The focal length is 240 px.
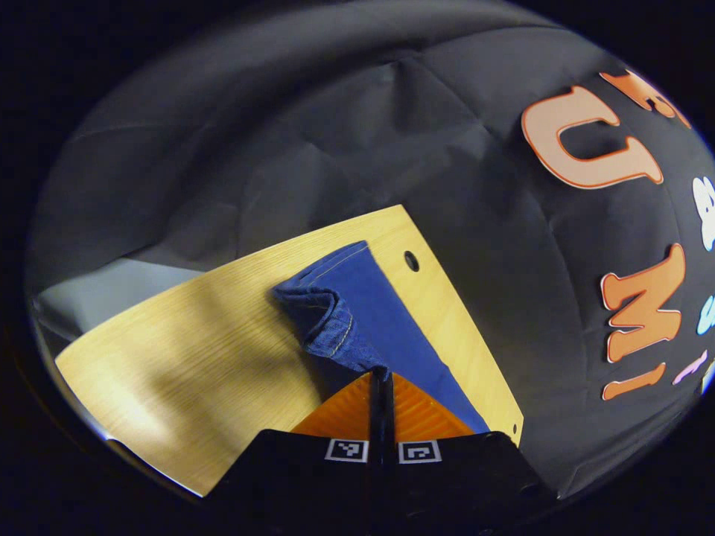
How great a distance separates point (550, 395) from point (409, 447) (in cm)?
91.4

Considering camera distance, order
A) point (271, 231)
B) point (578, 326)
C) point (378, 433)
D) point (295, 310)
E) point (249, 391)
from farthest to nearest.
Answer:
point (271, 231)
point (578, 326)
point (295, 310)
point (249, 391)
point (378, 433)

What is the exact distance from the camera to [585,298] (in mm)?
379

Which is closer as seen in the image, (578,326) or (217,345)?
(217,345)

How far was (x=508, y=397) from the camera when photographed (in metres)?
0.62

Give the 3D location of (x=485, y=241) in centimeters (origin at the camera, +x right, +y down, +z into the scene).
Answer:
(31.0, -7.6, 52.1)

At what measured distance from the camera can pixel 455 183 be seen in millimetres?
510

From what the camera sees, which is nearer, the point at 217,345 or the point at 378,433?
the point at 378,433

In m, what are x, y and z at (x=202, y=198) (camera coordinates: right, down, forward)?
(-0.497, -0.248, 0.610)

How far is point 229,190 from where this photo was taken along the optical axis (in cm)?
62.4

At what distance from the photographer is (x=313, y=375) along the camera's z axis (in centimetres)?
25.5

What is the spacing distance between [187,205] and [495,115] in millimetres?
900

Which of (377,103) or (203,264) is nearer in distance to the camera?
(377,103)

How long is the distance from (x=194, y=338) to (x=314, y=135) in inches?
22.95

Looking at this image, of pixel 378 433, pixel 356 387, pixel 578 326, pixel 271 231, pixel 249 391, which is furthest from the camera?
pixel 271 231

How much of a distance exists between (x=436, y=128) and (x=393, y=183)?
205 millimetres

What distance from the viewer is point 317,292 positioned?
0.24m

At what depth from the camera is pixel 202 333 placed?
195mm

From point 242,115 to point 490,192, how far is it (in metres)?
0.63

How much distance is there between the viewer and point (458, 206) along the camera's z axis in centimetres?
53.3

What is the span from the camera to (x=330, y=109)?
1.538 feet

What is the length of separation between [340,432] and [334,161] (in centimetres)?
67.0

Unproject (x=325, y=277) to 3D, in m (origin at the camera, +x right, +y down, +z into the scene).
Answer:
(-0.045, 0.015, 0.332)
